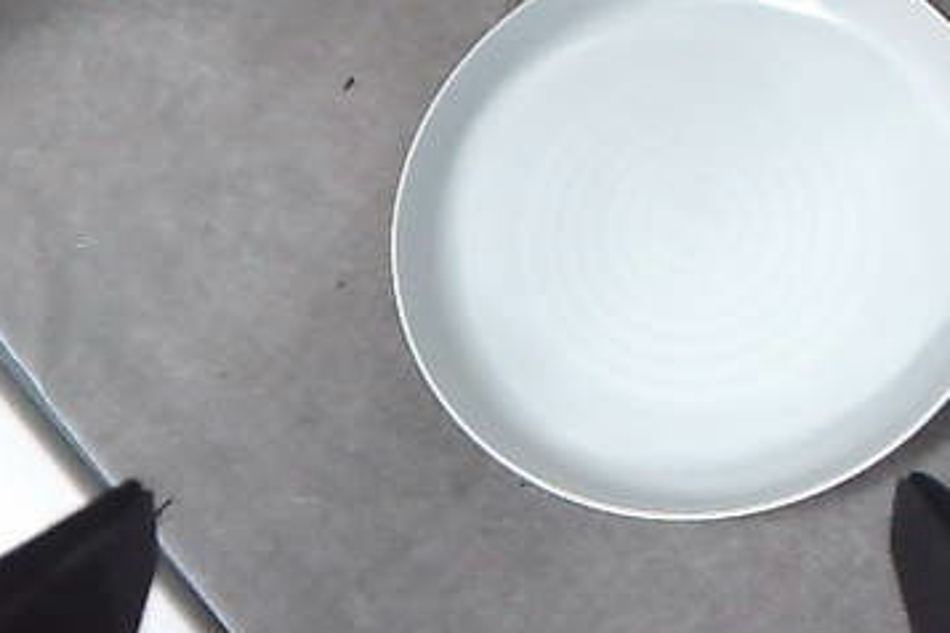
Compute the distance between the fingertips and the plate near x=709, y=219. Report lengths in cm. Number only.
25.1
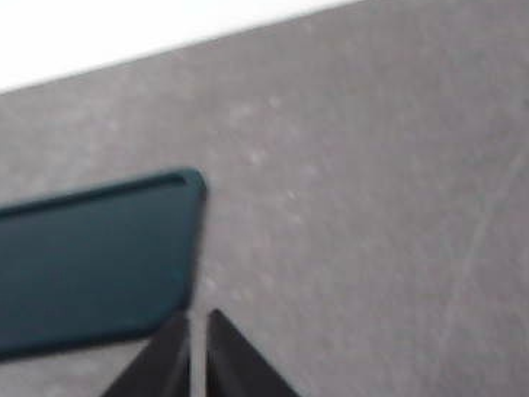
Compute the distance between the fingertips and the black tray near x=16, y=291. Report lengths in cm. Number only.
33.1
